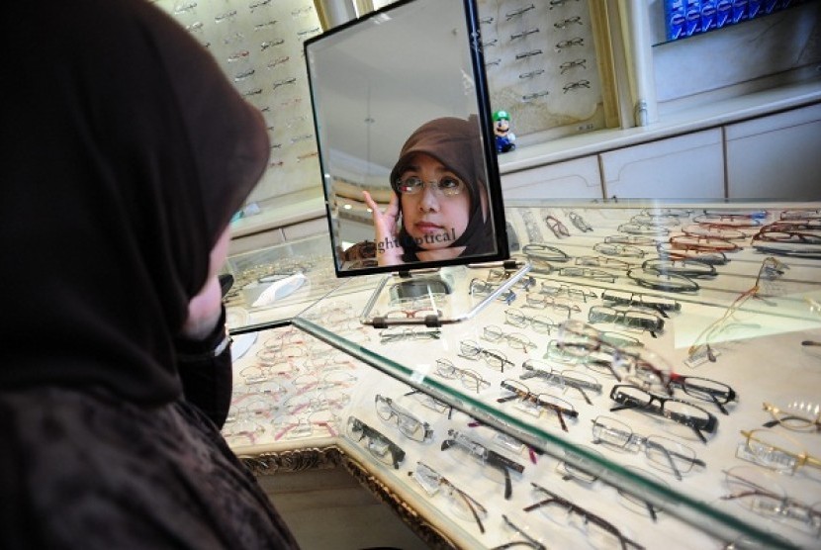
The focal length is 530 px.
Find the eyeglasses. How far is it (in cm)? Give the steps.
Pixel: (650, 445)
Opposite edges: (592, 424), (703, 467)
Span in pixels = √((703 − 592)² + (467 − 424)²) = 119 px
Physical span ≈ 11.6 cm
Distance from the camera = focal length × physical span ÷ span in pixels = 530 × 11.6 ÷ 119 = 51.7 cm
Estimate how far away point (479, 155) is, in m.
0.739
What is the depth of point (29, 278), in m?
0.397
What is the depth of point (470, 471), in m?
0.579
